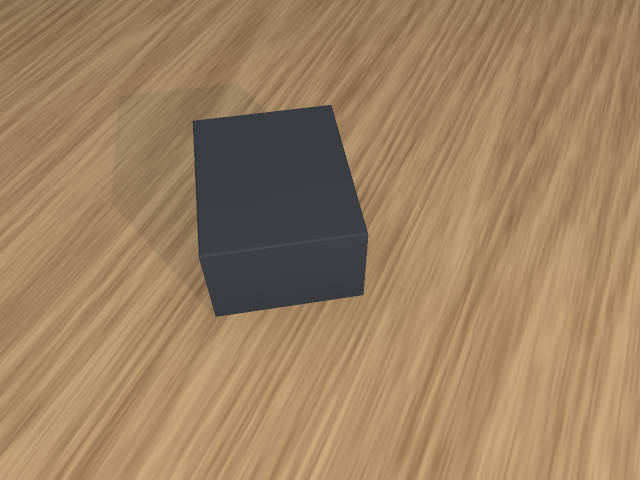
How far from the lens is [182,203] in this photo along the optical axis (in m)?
0.315

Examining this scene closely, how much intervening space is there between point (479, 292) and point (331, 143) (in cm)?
9.9

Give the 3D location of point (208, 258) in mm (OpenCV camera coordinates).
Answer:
(-45, 7, 235)

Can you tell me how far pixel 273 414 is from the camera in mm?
240

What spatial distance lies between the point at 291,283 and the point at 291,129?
7.6cm

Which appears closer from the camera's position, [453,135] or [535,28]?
[453,135]

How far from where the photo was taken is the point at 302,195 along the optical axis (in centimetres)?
25.4

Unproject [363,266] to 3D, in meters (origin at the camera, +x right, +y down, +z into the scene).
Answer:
(0.019, 0.012, 0.257)

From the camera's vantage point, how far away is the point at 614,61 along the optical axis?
39.2 cm

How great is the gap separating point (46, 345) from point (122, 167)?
11.4cm

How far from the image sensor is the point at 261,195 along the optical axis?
25.4 cm

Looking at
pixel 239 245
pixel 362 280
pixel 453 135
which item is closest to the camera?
pixel 239 245

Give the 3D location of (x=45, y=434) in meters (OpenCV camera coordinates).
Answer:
(-0.111, 0.078, 0.236)

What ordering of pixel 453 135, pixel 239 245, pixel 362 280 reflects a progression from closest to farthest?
pixel 239 245
pixel 362 280
pixel 453 135

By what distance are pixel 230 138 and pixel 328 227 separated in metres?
0.073

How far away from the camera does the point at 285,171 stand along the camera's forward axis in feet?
0.864

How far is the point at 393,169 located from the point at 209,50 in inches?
6.62

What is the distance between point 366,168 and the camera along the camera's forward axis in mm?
330

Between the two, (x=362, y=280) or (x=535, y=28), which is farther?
(x=535, y=28)

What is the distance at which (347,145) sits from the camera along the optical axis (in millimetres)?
342

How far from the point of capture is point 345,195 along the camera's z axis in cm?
25.4

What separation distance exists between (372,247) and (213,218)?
0.285 feet

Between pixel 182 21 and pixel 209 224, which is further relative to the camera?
pixel 182 21
